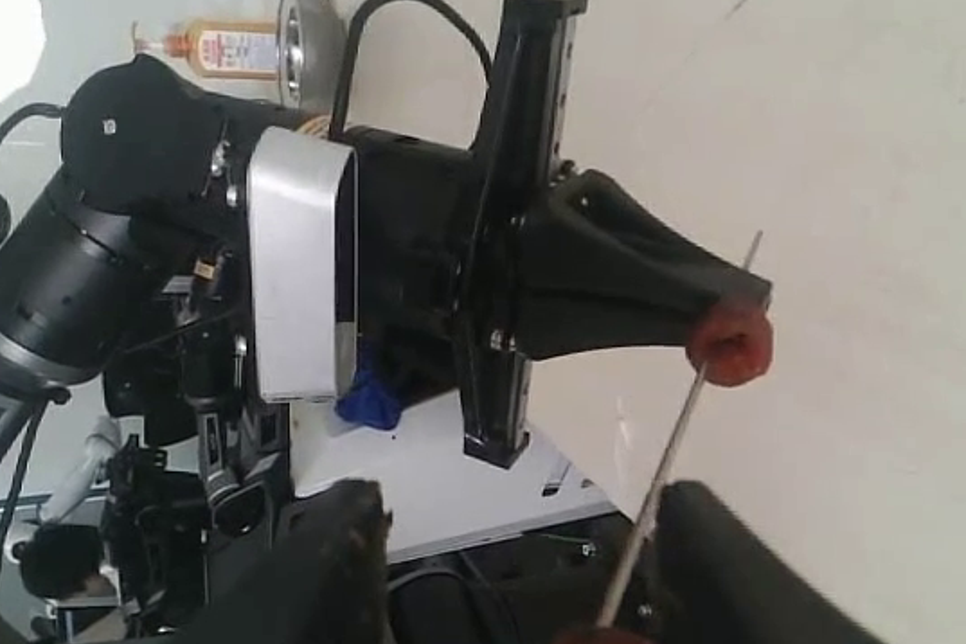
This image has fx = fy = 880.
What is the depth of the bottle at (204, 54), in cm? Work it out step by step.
True size ~ 8.8 cm
Opposite edges: (204, 76), (206, 20)
Apparent size = sqrt((206 - 204)**2 + (76 - 20)**2) = 56 px
Depth = focal length * true size / apparent size = 880 * 8.8 / 56 = 138.3 cm
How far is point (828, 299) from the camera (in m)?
0.442
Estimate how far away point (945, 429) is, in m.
0.383
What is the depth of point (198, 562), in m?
1.837
